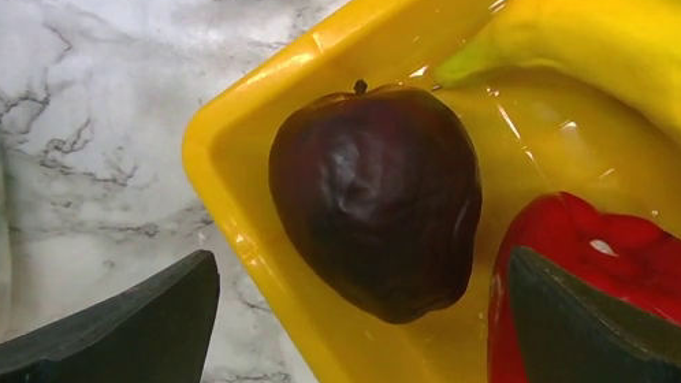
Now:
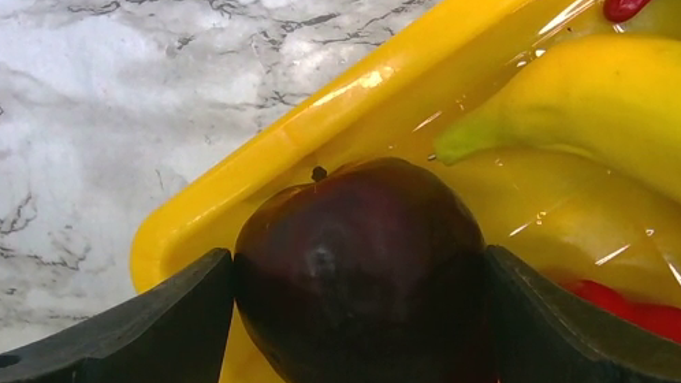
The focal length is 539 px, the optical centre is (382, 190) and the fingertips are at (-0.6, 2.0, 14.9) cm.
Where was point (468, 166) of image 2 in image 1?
[466, 96]
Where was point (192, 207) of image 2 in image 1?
[236, 102]
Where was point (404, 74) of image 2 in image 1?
out of view
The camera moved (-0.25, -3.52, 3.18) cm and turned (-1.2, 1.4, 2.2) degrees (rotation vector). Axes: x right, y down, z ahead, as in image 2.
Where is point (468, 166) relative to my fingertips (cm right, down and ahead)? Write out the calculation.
Match in image 1: (466, 96)
Lens distortion: small
Without the rotation = (466, 96) rotated by (1.2, -1.4, -2.2) degrees = (449, 82)
Parallax in y = 82 - 166 = -84 px
Pixels from centre = 82 - 190 = -108 px
Depth = (focal length * move down - pixels from centre * move ahead) / parallax = (539 * (-3.52) - (-108) * 3.18) / (-84) = (-1897.28 - (-343.44)) / (-84) = -1553.84 / (-84) = 18.5 cm
Right of the camera = (x - centre x) * depth / focal length = (468 - 382) * 18.5 / 539 = 3.0 cm
Down from the camera = (y - centre y) * depth / focal length = (166 - 190) * 18.5 / 539 = -0.8 cm
Offset = (right, down, depth) - fingertips = (3.0, -0.8, 18.5) - (-0.6, 2.0, 14.9) = (3.6, -2.8, 3.6) cm
Would closing now pinch that exact spot? no
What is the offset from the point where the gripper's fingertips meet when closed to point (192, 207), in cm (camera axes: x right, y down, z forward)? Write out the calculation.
Match in image 1: (236, 102)
Lens distortion: small
Without the rotation = (236, 102) rotated by (1.2, -1.4, -2.2) degrees = (218, 96)
Parallax in y = 96 - 207 = -111 px
Pixels from centre = 96 - 190 = -94 px
Depth = (focal length * move down - pixels from centre * move ahead) / parallax = (539 * (-3.52) - (-94) * 3.18) / (-111) = (-1897.28 - (-298.92)) / (-111) = -1598.36 / (-111) = 14.4 cm
Right of the camera = (x - centre x) * depth / focal length = (192 - 382) * 14.4 / 539 = -5.1 cm
Down from the camera = (y - centre y) * depth / focal length = (207 - 190) * 14.4 / 539 = 0.5 cm
Offset = (right, down, depth) - fingertips = (-5.1, 0.5, 14.4) - (-0.6, 2.0, 14.9) = (-4.5, -1.5, -0.5) cm
Would closing now pinch that exact spot? maybe
